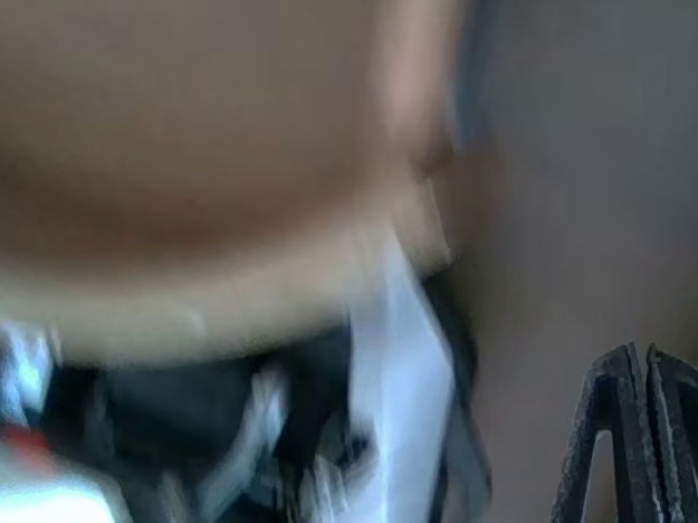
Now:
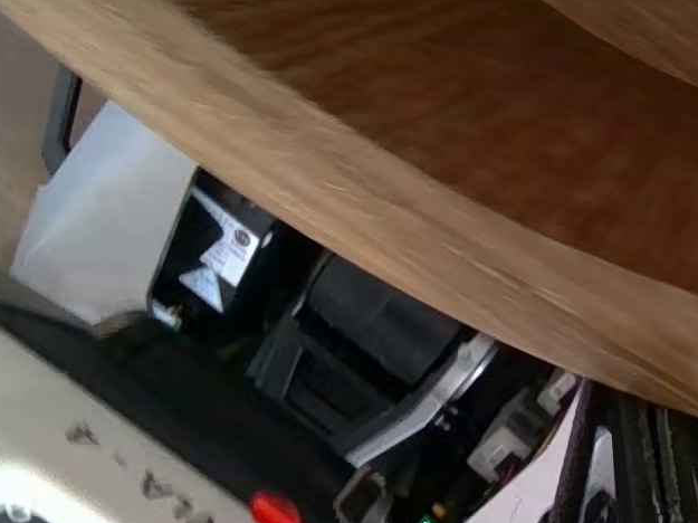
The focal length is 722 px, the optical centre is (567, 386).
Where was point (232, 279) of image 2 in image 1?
[39, 390]
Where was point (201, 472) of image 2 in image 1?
out of view
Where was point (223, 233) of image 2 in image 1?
[21, 347]
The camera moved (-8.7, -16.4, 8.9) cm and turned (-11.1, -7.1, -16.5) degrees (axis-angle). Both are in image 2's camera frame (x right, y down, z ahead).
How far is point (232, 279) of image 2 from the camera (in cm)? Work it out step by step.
Same point in image 1: (39, 390)
Lens distortion: small
Without the rotation = (39, 390) rotated by (11.1, 7.1, 16.5) degrees = (187, 122)
Parallax in y = 122 - 279 = -157 px
Pixels from centre = 122 - 386 = -264 px
Depth = (focal length * move down - pixels from centre * move ahead) / parallax = (722 * (-16.4) - (-264) * 8.9) / (-157) = (-11840.8 - (-2349.6)) / (-157) = -9491.2 / (-157) = 60.5 cm
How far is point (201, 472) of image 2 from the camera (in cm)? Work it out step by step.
Same point in image 1: out of view, so can't triangulate
Depth ~ 27.8 cm
